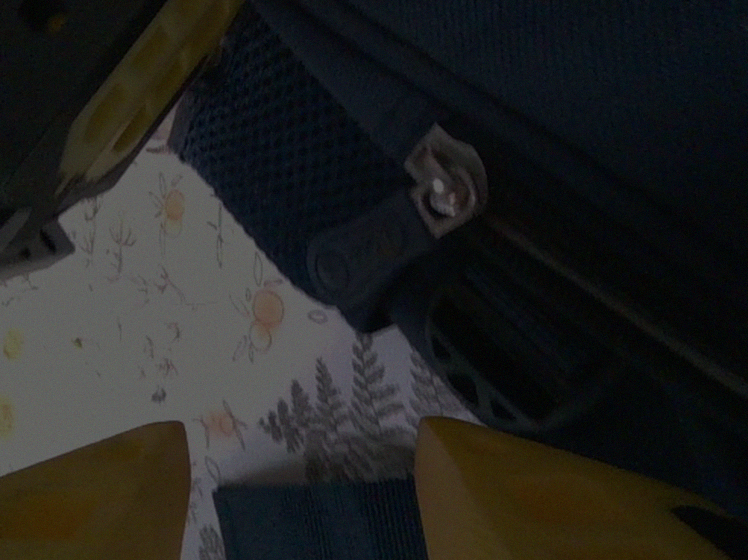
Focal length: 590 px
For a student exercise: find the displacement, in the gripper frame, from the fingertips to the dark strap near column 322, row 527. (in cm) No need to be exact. Right 1 centimetre, down 7 centimetres and forward 4 centimetres.
